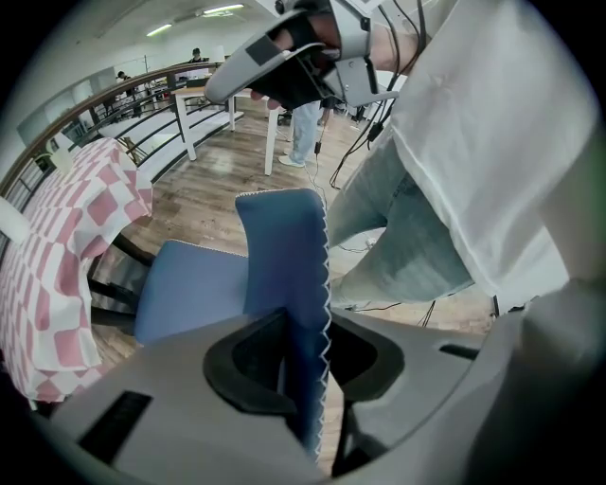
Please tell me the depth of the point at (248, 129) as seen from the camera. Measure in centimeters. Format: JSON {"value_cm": 177.8}
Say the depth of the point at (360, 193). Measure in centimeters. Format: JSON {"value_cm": 41.1}
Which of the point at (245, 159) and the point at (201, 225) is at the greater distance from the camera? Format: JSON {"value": "point at (245, 159)"}
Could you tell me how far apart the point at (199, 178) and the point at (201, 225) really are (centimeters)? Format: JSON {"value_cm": 56.6}
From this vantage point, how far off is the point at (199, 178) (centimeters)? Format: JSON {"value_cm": 111.6}
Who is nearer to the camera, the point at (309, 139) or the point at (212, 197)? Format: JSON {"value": "point at (212, 197)"}
